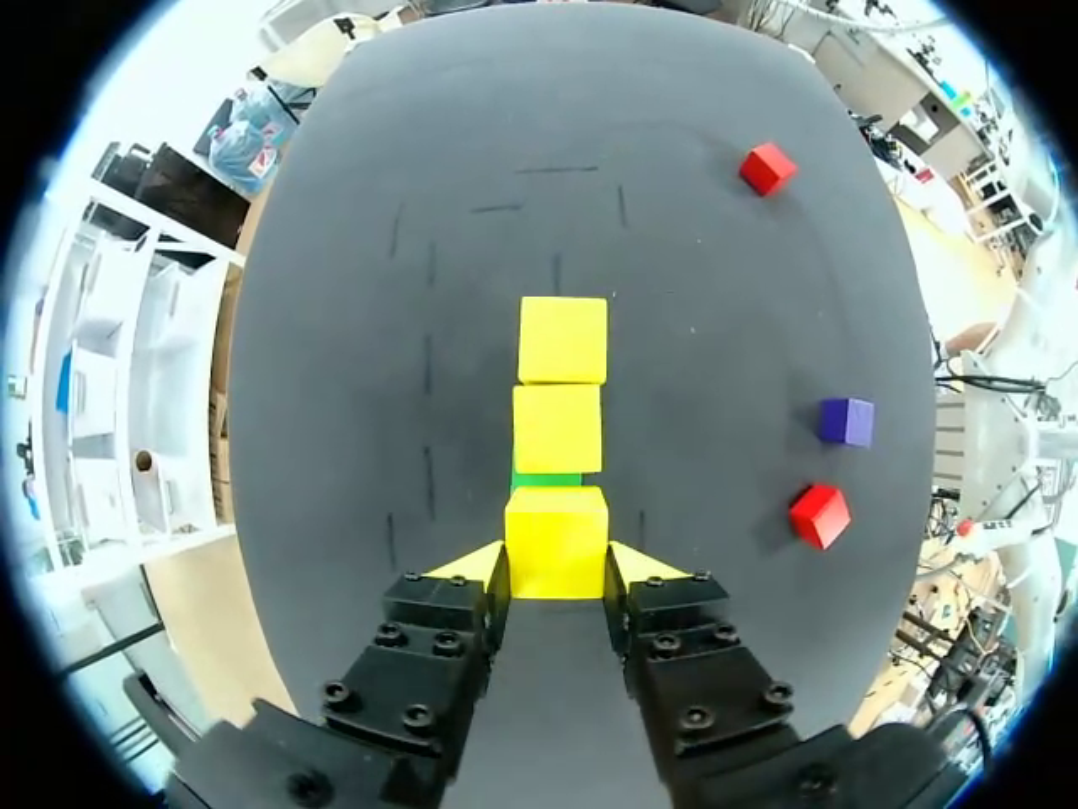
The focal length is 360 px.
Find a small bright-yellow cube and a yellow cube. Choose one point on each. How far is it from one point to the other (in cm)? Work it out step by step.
Small bright-yellow cube: pixel (556, 417), depth: about 12.1 cm
Yellow cube: pixel (556, 523), depth: about 10.6 cm
Offset in the image plane: about 3.3 cm
Depth offset = 12.1 - 10.6 = 1.5 cm
Distance = sqrt(offset in the image plane^2 + depth offset^2) = sqrt(3.3^2 + 1.5^2) = 3.6 cm
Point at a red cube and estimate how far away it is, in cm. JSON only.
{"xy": [768, 169], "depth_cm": 18.1}
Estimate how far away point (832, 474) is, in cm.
20.1
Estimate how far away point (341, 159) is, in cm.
22.3
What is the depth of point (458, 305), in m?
0.214
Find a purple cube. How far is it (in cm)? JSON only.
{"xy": [844, 417], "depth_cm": 17.5}
